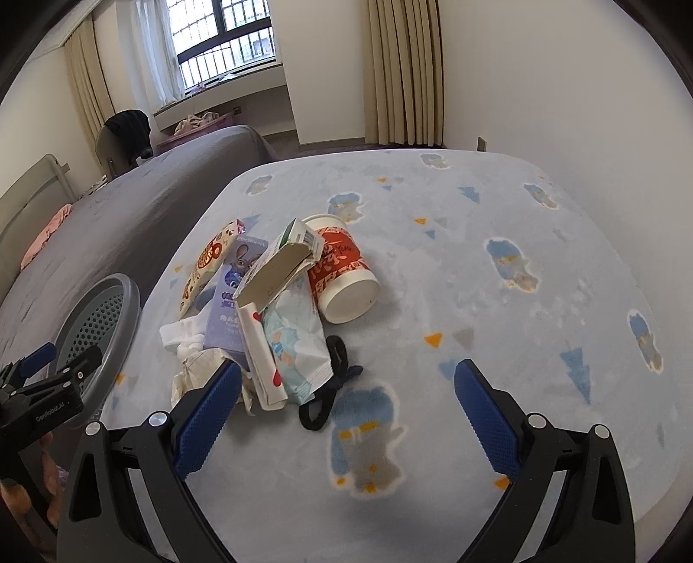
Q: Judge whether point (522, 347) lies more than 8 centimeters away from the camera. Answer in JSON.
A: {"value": true}
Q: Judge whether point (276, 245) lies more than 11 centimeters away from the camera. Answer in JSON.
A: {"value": true}
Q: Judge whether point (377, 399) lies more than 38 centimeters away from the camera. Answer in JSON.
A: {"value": false}
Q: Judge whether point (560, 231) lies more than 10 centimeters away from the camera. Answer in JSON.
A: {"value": true}
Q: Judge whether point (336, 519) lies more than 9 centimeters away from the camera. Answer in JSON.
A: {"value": true}
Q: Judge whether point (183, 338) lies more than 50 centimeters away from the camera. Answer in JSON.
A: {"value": false}
